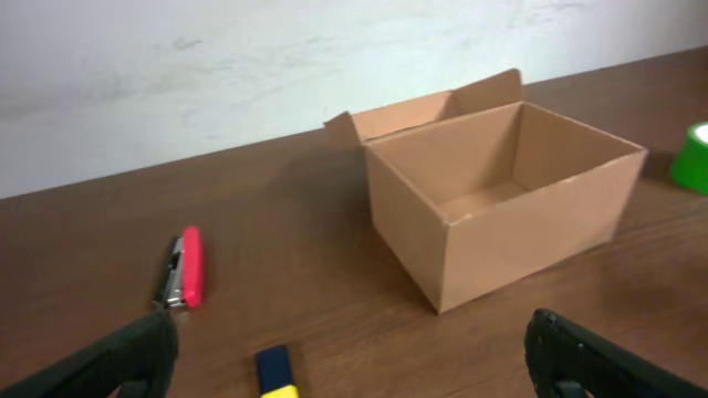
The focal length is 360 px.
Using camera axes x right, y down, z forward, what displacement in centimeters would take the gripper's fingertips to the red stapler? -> (-16.2, 4.9, 23.9)
